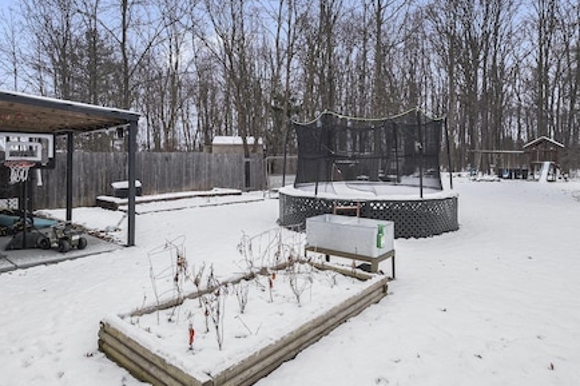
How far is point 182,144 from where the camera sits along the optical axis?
30.3 meters

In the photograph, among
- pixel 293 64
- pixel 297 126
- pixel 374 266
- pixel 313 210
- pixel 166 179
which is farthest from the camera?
pixel 293 64

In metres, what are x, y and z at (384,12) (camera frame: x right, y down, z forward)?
(4.03, -7.70, 15.44)

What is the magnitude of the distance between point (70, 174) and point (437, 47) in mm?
24535

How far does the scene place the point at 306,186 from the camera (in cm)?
883

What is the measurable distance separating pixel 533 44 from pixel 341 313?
1098 inches

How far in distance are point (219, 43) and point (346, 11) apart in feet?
20.6

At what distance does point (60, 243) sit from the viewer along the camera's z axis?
5.69m

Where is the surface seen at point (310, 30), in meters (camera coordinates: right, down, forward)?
(1.01, -7.85, 17.49)

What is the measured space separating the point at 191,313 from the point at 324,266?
5.63ft

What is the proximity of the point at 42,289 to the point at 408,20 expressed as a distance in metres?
20.7

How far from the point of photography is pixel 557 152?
812 inches

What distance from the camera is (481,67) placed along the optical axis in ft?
80.9

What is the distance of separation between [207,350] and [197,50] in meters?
20.6

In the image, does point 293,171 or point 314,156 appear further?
point 293,171

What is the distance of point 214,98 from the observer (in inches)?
1082

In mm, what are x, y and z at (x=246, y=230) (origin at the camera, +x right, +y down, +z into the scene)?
(-851, 714, 7553)

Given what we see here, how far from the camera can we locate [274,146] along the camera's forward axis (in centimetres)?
2157

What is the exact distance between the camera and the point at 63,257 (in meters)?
5.49

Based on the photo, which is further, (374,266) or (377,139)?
(377,139)

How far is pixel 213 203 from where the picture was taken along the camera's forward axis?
1160 centimetres

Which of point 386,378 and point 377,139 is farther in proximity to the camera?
point 377,139

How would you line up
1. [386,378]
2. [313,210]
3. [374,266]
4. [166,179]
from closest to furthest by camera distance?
[386,378] → [374,266] → [313,210] → [166,179]
